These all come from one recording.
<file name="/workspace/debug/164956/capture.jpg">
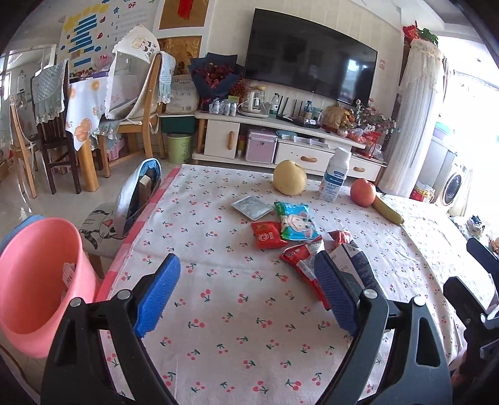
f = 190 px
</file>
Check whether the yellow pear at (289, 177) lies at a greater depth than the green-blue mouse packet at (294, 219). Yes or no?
yes
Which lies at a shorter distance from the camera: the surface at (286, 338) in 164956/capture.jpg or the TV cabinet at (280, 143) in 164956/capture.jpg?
the surface at (286, 338) in 164956/capture.jpg
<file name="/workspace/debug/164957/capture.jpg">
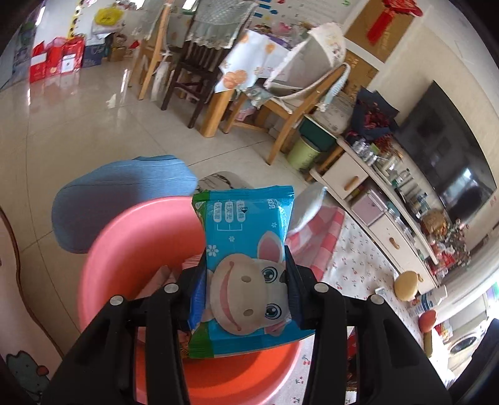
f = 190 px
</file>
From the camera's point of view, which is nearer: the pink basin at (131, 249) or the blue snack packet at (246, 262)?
the blue snack packet
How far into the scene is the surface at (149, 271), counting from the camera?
25.0 cm
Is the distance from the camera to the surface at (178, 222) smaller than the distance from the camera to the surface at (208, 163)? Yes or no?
yes
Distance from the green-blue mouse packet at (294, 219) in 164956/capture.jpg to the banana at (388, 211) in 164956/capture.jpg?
31.7 cm
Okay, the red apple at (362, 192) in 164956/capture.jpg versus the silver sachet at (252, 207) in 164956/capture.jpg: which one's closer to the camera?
the silver sachet
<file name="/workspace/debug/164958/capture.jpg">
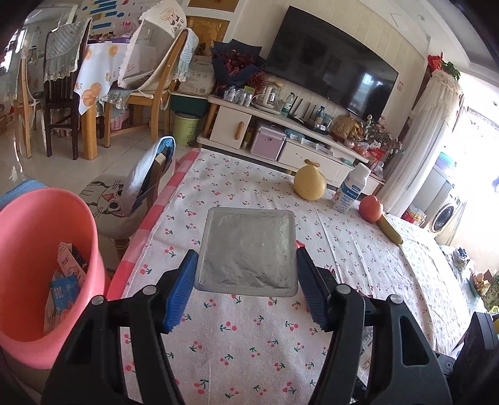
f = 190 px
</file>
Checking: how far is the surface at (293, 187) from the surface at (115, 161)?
116.3 cm
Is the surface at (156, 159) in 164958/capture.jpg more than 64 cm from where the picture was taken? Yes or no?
no
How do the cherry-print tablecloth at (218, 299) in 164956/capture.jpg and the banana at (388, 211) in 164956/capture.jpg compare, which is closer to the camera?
the cherry-print tablecloth
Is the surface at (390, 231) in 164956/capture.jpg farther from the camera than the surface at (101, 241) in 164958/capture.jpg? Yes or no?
no
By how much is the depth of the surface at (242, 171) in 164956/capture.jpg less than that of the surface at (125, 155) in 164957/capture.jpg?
33.3 cm
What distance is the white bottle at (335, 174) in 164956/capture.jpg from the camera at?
41.6 cm
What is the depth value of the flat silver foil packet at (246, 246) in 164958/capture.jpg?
12.2 cm
